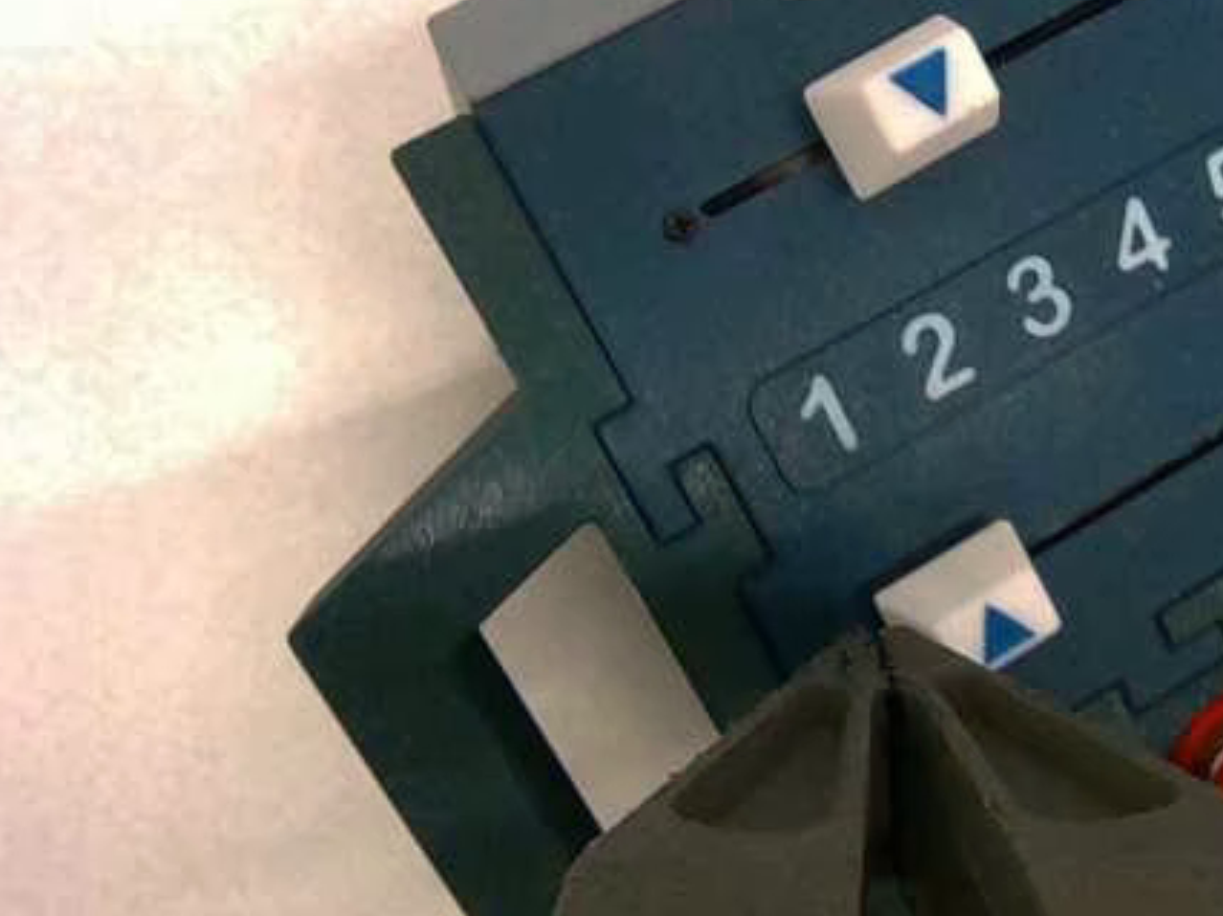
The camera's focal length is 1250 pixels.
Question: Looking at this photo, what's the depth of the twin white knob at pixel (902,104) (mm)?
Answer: 132 millimetres

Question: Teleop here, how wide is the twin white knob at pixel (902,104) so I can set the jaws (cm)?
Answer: 1.3 centimetres

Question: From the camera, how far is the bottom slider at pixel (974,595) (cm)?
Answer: 15.1 centimetres

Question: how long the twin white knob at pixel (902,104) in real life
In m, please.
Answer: 0.019 metres

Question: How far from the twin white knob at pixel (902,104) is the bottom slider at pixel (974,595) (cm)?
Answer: 5.8 centimetres

